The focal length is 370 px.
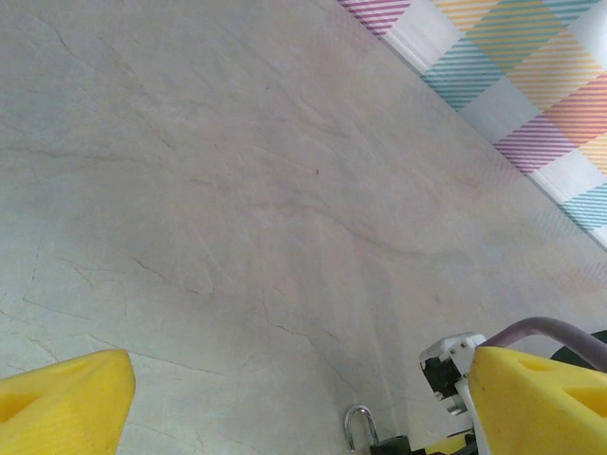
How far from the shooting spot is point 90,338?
0.22 m

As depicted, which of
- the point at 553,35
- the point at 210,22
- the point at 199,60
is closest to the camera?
the point at 199,60

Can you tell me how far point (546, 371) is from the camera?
7.5cm

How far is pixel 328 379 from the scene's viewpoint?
11.26 inches

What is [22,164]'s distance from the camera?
0.774 feet

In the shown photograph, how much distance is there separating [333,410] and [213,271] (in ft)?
0.45

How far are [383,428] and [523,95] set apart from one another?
20.81 inches

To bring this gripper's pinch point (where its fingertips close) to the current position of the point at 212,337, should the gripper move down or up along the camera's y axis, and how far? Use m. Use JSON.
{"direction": "down", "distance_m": 0.039}

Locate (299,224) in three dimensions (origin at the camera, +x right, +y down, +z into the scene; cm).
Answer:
(0.1, -0.4, 33.4)

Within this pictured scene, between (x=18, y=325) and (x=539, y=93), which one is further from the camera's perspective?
(x=539, y=93)

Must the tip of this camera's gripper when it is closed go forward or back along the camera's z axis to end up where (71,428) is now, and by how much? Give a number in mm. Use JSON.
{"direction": "back", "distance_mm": 23}

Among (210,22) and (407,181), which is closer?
(210,22)

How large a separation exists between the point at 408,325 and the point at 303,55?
1.074 feet

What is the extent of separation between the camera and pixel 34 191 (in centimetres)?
23.3

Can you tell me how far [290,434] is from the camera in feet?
0.83

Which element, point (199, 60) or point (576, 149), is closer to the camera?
point (199, 60)

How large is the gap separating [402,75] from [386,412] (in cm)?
46.2

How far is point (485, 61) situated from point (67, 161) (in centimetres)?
56.3

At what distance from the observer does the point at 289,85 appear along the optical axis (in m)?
0.41

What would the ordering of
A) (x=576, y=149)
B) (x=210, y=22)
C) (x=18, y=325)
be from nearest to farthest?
(x=18, y=325) → (x=210, y=22) → (x=576, y=149)

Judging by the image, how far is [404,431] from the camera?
30.2 cm

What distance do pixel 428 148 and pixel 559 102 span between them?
235 mm

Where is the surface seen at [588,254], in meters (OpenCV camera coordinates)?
(0.503, 0.045, 0.638)

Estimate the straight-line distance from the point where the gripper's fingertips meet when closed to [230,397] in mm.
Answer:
175

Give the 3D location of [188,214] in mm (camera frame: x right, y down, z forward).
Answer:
(-83, -11, 282)

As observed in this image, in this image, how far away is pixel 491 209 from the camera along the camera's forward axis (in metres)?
0.53

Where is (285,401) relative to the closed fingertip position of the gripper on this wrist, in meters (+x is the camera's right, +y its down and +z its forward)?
(-0.009, 0.087, 0.169)
